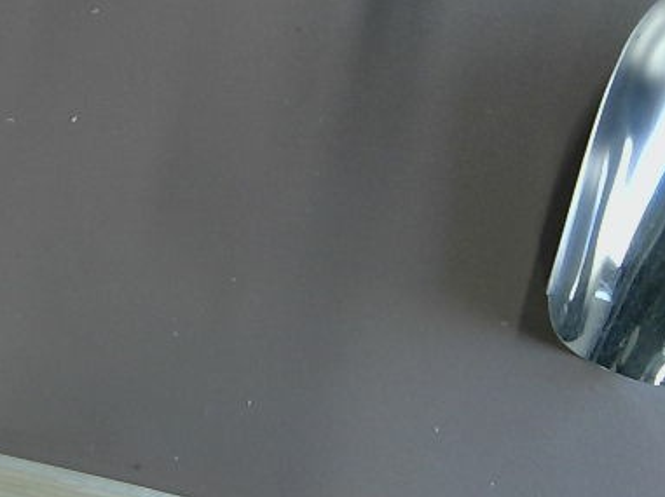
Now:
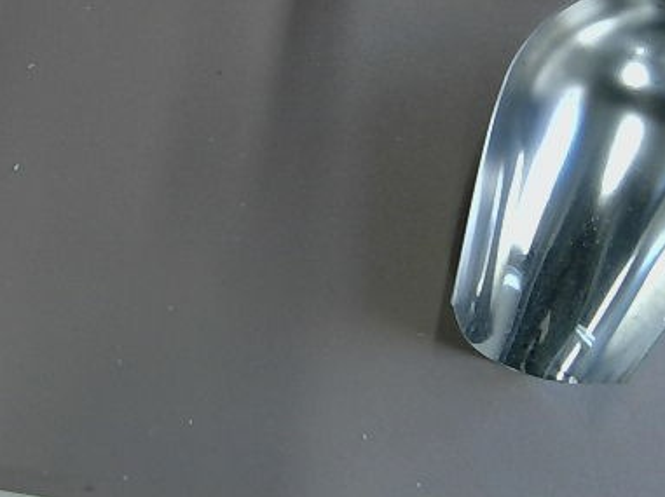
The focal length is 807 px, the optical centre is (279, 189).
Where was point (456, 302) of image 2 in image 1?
[551, 293]
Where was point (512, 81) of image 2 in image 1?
[626, 60]
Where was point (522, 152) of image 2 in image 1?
[631, 138]
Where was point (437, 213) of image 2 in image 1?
[526, 195]
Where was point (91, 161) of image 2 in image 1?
[155, 117]
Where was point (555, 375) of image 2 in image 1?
[647, 381]
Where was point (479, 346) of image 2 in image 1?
[569, 343]
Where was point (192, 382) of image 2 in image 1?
[253, 361]
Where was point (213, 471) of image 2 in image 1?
[271, 457]
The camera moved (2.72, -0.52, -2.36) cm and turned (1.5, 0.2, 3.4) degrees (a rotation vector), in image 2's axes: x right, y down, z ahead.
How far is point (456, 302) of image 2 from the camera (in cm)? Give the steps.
Same point in image 1: (551, 293)
Lens distortion: small
Corrected for the turn = (551, 293) rotated by (-1.5, -0.2, -3.4) degrees = (555, 298)
Shift in x = 555 − 456 = 99 px
Pixels from centre = 555 − 279 = 276 px
Depth = (focal length × move right − pixels from centre × move ahead) ÷ shift = (807 × 2.72 − 276 × (-2.36)) ÷ 99 = (2195.04 − (-651.36)) ÷ 99 = 2846.4 ÷ 99 = 28.8 cm
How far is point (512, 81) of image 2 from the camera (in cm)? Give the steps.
Same point in image 1: (626, 60)
Lens distortion: small
Corrected for the turn = (626, 60) rotated by (-1.5, -0.2, -3.4) degrees = (614, 62)
Shift in x = 614 − 512 = 102 px
Pixels from centre = 614 − 279 = 335 px
Depth = (focal length × move right − pixels from centre × move ahead) ÷ shift = (807 × 2.72 − 335 × (-2.36)) ÷ 102 = (2195.04 − (-790.6)) ÷ 102 = 2985.64 ÷ 102 = 29.3 cm
